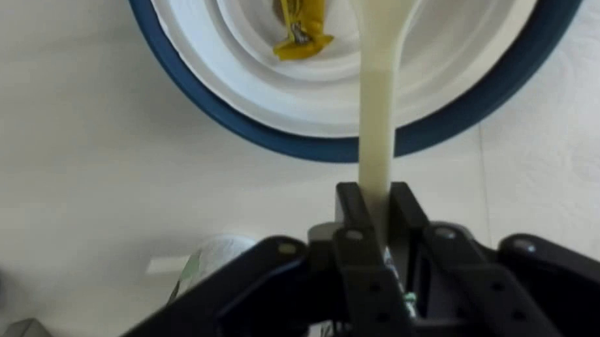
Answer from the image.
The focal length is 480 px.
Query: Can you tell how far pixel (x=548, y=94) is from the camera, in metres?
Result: Roughly 0.266 metres.
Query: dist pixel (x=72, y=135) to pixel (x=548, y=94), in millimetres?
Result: Roughly 278 millimetres.
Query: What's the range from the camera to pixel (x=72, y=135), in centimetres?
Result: Roughly 29.0 centimetres.
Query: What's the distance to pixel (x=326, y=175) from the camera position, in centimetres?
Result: Roughly 30.1 centimetres.
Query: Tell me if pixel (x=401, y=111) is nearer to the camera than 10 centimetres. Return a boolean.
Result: False
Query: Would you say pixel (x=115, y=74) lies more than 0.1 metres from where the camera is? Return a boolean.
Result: True
